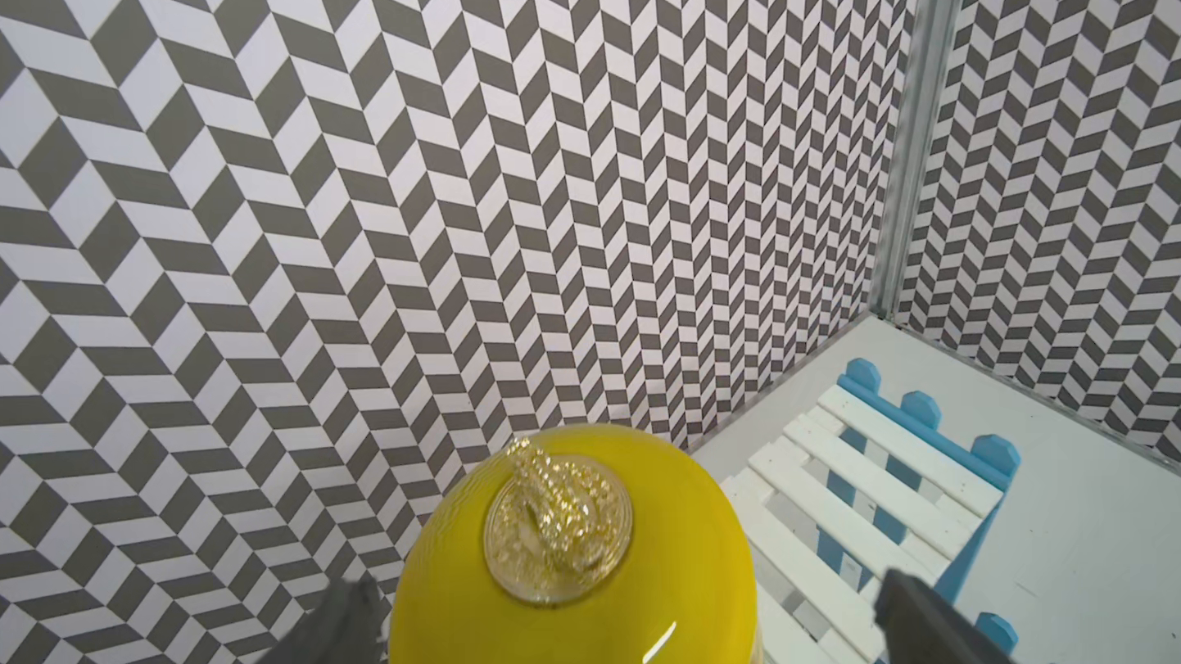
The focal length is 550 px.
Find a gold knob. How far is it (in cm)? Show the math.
Position in the image: (556, 531)
Endpoints: (489, 510), (626, 547)
Size in pixels = sqrt((626 - 489)**2 + (547 - 510)**2) = 142 px
Physical size ~ 4.6 cm
Distance from the camera = focal length * physical size / size in pixels = 550 * 4.6 / 142 = 17.8 cm
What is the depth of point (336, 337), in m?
0.38
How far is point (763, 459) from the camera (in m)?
0.32
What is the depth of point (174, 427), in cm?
33.8
